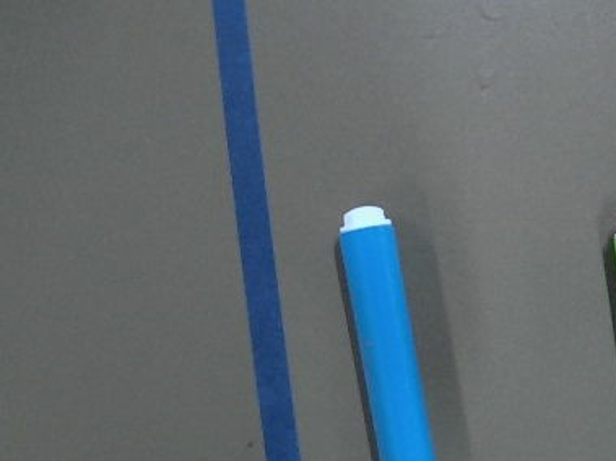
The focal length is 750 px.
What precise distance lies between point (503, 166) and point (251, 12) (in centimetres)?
8.9

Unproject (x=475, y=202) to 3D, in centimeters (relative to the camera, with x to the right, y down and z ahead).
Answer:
(5.0, -0.8, 22.0)

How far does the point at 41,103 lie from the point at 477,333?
5.83 inches

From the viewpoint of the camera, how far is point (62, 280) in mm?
230

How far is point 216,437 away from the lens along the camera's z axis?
8.76 inches

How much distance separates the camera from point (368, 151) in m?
0.224

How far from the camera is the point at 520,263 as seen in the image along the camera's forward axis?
21.7 centimetres

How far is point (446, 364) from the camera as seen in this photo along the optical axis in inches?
8.56

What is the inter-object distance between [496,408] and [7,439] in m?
0.144

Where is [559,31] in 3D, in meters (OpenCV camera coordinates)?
(0.076, -0.060, 0.221)

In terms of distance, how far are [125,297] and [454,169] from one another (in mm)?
105

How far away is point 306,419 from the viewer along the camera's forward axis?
8.68 inches

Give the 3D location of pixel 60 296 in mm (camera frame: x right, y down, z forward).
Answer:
(-73, 20, 229)

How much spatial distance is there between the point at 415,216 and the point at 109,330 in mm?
97

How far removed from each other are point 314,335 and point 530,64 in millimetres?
104

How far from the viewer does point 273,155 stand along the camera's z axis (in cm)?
22.6

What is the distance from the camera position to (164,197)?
229 millimetres

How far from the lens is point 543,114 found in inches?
8.64
